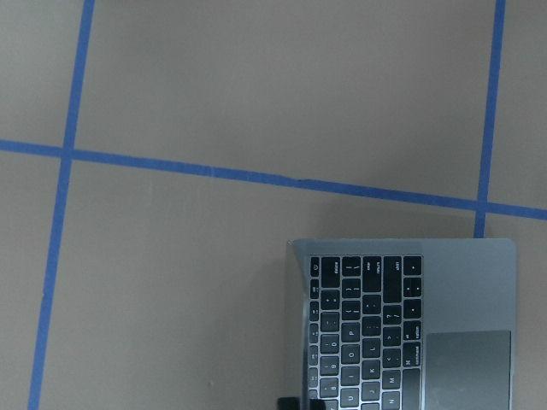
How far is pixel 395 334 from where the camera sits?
0.338 m

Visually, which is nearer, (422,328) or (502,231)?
(422,328)

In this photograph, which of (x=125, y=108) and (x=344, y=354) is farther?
(x=125, y=108)

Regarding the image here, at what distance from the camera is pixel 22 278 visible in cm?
36.1

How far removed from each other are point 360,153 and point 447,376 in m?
0.213

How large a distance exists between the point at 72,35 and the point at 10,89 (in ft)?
0.249

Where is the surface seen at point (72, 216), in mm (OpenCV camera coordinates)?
(-186, 9, 366)

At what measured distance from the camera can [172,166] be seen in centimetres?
37.1

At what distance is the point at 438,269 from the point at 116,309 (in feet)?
0.955

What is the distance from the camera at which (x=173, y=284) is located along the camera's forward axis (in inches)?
14.46

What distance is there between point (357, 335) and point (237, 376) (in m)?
0.119

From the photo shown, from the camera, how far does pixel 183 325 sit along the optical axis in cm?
36.6

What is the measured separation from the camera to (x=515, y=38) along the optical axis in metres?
0.389

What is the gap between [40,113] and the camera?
36.8 cm

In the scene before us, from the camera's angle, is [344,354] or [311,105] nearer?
[344,354]

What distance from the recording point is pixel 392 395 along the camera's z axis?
0.337m

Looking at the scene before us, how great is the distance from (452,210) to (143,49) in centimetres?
33.2

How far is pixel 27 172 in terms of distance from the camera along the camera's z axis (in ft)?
1.199

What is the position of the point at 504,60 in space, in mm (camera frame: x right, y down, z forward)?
(227, -144, 388)

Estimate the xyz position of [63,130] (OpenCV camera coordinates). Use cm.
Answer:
(-19.5, -7.1, 36.9)

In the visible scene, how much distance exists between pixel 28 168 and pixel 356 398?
357 mm
